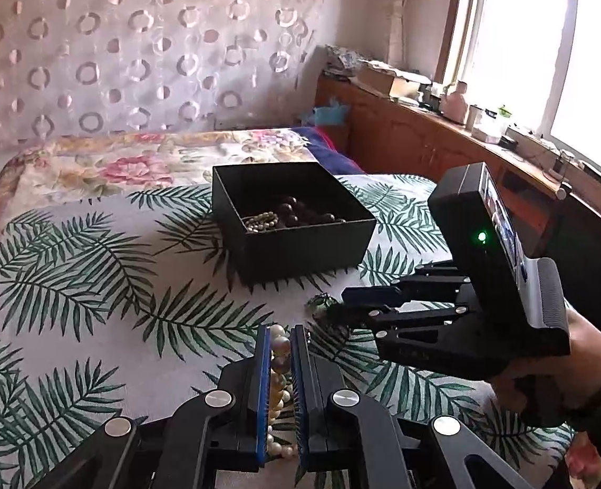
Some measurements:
From the camera, how far is the spot at (205, 61)?
A. 0.85 m
B. 0.41 m
C. 1.77 m
C

Tell me the distance from the viewpoint to the spot at (304, 380).
A. 0.06 m
B. 0.14 m
C. 0.03 m
D. 0.09 m
D

What is the distance between the camera and the spot at (379, 106)?
A. 1.76 m
B. 2.75 m
C. 4.31 m
D. 1.12 m
A

How far is the spot at (61, 160) located from the spot at (304, 380)?
A. 1.31 m
B. 0.68 m
A

How far are the spot at (68, 56) and the spot at (379, 106) from each other?
A. 4.33 m
B. 2.86 m
C. 1.89 m
C

